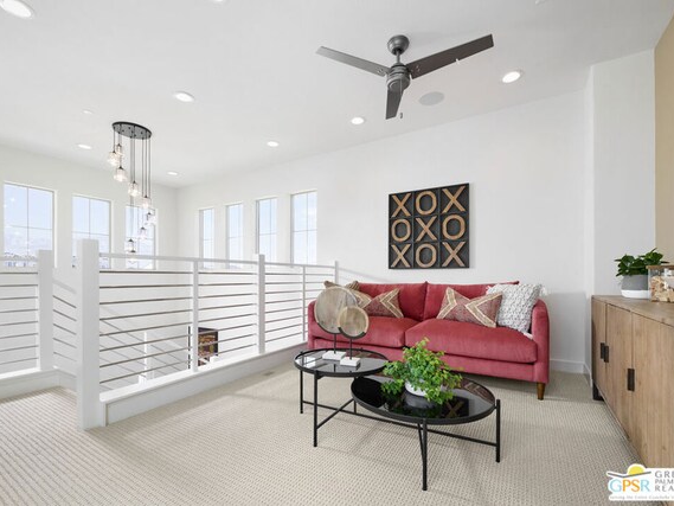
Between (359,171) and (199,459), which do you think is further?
(359,171)

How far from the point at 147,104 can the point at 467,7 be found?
3.12m

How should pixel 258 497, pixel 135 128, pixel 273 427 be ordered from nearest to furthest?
pixel 258 497
pixel 273 427
pixel 135 128

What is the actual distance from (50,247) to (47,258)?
282cm

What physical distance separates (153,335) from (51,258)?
11.0 ft

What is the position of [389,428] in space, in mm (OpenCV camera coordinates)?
(333, 1121, 2110)

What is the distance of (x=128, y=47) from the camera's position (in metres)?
2.56

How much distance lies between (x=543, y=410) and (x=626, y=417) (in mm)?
629

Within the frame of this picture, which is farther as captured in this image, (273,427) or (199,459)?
(273,427)

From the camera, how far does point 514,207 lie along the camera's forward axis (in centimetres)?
356

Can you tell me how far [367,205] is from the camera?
178 inches

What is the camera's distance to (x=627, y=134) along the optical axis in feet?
9.04

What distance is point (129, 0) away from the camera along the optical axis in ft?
6.94

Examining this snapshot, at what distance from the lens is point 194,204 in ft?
21.8

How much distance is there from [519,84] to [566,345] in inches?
101

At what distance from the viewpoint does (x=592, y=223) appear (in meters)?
2.88

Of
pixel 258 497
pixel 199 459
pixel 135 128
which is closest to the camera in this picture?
pixel 258 497

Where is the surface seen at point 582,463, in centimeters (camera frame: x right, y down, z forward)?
(127, 109, 171)

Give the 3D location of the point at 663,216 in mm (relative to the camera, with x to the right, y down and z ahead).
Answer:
(2486, -280, 2512)

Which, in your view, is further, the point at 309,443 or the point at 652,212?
the point at 652,212

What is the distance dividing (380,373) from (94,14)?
10.1 feet

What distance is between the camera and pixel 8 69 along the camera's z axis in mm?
2807

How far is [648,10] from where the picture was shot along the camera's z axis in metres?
2.24
